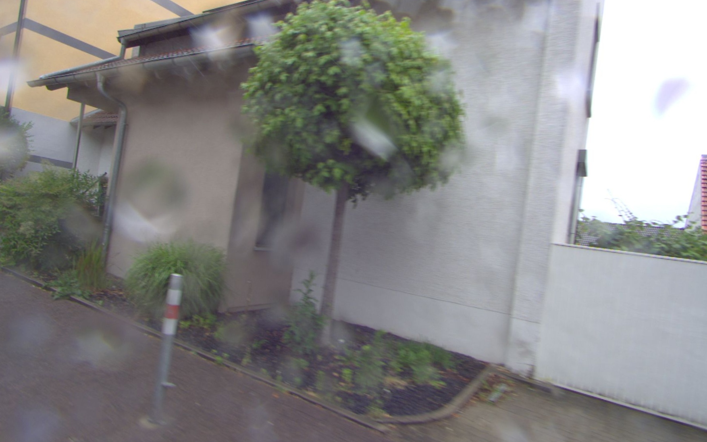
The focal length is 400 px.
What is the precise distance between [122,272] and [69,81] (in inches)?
145

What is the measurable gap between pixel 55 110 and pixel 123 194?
8433 mm

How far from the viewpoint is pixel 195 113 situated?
6.35m

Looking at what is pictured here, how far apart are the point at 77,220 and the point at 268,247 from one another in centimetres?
347

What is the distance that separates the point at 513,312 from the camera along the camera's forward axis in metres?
5.05

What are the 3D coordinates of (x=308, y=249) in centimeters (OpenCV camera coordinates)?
(-78, 47, 682)

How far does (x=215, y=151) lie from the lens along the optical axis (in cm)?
602

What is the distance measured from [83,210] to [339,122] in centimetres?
578

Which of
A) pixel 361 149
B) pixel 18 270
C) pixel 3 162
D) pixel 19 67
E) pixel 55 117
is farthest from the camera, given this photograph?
pixel 55 117

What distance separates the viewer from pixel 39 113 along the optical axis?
41.3 ft

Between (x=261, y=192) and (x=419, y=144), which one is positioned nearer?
(x=419, y=144)

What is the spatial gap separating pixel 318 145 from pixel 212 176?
9.30 feet

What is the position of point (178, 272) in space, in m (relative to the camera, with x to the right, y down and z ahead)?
(-2.15, 0.60, 4.87)

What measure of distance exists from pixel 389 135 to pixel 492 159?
224cm

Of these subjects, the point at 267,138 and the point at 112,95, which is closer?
the point at 267,138

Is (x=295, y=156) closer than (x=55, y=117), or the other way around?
(x=295, y=156)

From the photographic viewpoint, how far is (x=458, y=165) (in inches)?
188

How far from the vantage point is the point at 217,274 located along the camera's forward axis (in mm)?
5190

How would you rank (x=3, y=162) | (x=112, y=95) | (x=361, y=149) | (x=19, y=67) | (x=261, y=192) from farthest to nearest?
(x=19, y=67)
(x=3, y=162)
(x=112, y=95)
(x=261, y=192)
(x=361, y=149)

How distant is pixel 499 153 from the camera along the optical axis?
533 centimetres

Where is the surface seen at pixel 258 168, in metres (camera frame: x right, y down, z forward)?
(-1.43, -0.76, 6.00)

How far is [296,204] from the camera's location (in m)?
6.85

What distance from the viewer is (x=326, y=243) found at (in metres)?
6.64
